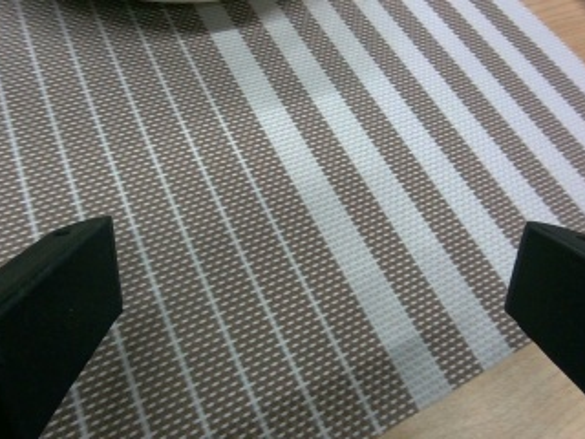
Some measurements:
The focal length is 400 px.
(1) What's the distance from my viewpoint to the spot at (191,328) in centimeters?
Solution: Around 10.3 centimetres.
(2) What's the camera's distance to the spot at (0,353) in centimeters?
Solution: Around 5.2 centimetres.
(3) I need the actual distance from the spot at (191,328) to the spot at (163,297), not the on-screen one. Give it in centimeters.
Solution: Around 1.1 centimetres.
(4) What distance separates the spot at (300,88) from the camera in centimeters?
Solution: Around 14.7 centimetres.
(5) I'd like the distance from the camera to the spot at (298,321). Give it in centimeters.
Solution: Around 10.8 centimetres.
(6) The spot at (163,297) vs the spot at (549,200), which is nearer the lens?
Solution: The spot at (163,297).
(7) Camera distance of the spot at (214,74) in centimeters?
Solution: Around 14.4 centimetres.
